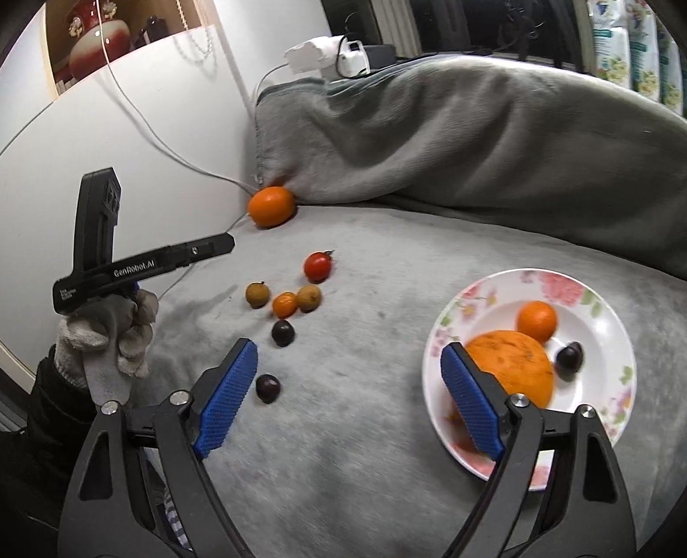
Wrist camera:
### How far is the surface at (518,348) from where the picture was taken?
~129 millimeters.

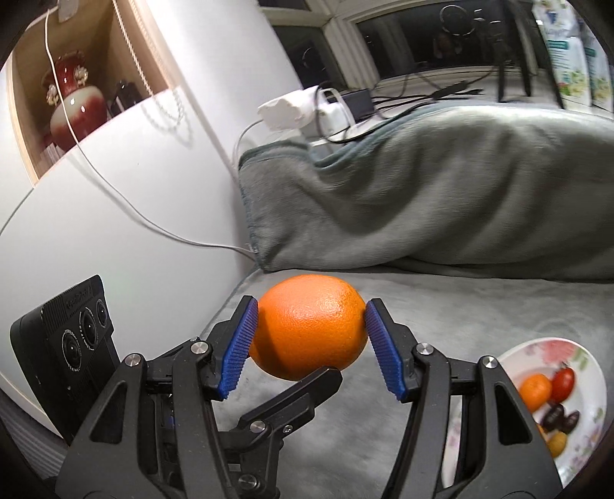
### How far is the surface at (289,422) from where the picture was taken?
~81 millimeters.

